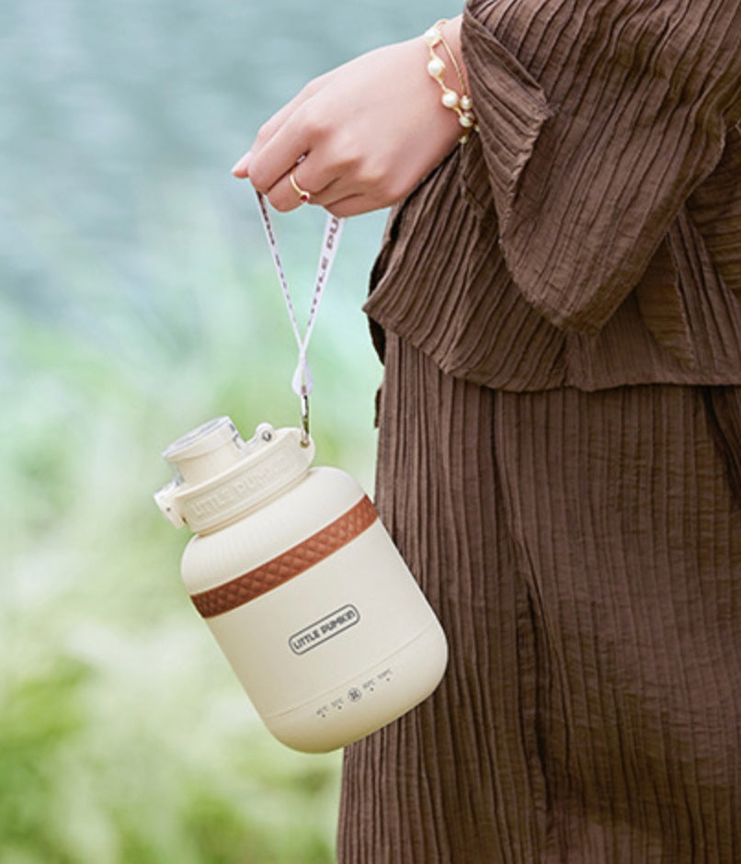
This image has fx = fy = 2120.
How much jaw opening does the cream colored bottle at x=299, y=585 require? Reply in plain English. I'd estimate 3.7 inches.
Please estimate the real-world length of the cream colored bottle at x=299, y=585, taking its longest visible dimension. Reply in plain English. Roughly 6.5 inches.
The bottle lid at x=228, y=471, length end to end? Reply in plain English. Estimated 3.1 inches.
